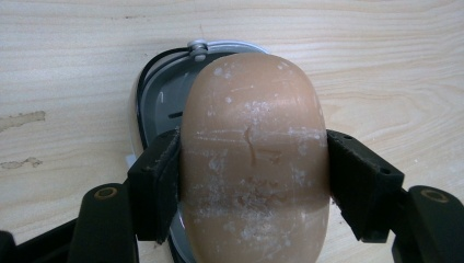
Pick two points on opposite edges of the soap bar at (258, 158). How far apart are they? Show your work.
Physical span ~ 5.4 cm
Endpoints: (181, 158), (327, 158)
Span in the image = 327 - 181 = 146 px
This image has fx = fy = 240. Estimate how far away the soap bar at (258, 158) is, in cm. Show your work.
Distance from the camera = focal length * physical span / span in the image = 240 * 5.4 / 146 = 8.9 cm
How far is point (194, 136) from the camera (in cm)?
8.4
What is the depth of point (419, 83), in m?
0.243
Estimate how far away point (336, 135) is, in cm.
9.4
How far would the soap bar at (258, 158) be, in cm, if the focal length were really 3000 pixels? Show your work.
Distance from the camera = focal length * physical span / span in the image = 3000 * 5.4 / 146 = 111.0 cm
